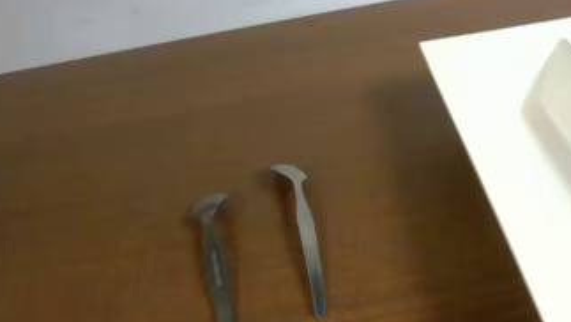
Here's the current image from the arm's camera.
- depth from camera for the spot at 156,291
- Approx. 32.5 cm.
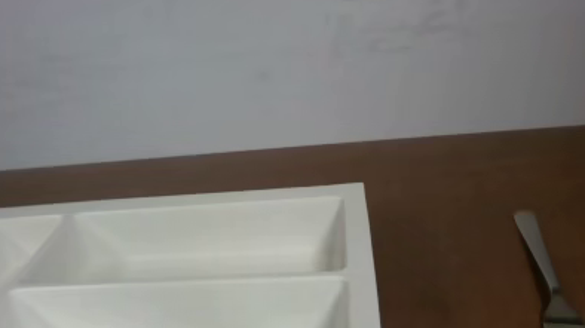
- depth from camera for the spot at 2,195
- Approx. 59.7 cm.
